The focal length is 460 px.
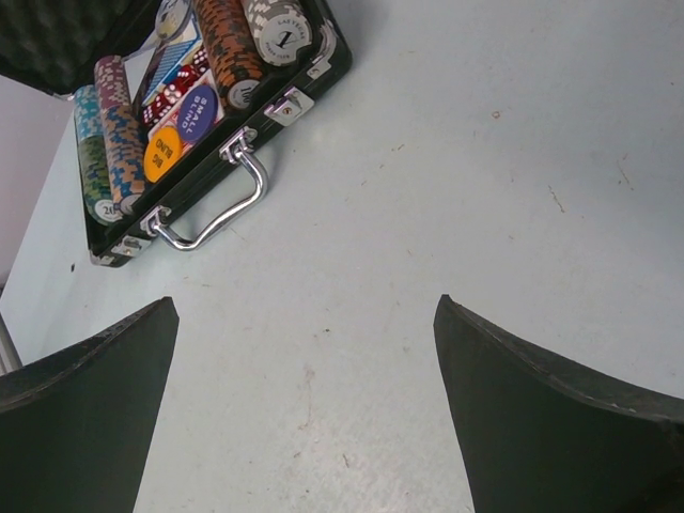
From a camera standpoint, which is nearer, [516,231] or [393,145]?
[516,231]

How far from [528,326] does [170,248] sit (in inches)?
11.82

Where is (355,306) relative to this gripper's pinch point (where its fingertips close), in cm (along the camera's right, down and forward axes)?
(2.0, 1.3, 13.5)

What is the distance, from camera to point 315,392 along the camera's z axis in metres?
0.29

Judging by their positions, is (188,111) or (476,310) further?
(188,111)

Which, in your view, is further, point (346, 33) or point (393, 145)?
point (346, 33)

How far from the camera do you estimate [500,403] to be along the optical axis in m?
0.10

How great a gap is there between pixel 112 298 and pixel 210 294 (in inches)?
5.88

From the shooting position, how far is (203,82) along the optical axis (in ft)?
1.21

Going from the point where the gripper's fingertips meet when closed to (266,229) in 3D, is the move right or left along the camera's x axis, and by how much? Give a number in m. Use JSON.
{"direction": "left", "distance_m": 0.043}

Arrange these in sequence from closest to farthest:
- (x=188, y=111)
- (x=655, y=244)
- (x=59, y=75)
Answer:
(x=655, y=244) < (x=188, y=111) < (x=59, y=75)

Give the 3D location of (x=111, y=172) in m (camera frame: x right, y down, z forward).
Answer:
(-0.201, -0.073, 0.387)

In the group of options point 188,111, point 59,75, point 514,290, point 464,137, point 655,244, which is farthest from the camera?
point 59,75

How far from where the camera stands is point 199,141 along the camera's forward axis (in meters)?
0.33

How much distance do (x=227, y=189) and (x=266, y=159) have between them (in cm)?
4.4

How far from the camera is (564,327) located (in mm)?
219

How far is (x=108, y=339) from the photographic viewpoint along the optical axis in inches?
3.96

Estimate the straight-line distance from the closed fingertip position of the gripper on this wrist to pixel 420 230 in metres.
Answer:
0.14

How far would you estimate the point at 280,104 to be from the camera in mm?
300

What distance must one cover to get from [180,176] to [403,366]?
0.733ft

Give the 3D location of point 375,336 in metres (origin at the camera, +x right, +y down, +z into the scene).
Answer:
(0.019, 0.047, 0.273)

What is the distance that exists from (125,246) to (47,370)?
32.9 centimetres

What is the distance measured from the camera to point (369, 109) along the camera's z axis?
0.30 metres

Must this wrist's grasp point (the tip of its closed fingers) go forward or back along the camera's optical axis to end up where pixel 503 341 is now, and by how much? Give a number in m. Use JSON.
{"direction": "back", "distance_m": 0.041}

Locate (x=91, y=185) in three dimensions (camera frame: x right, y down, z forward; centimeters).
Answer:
(-23.3, -6.6, 41.0)

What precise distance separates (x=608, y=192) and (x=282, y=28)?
0.22 meters

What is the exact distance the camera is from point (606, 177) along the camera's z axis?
21.9 cm
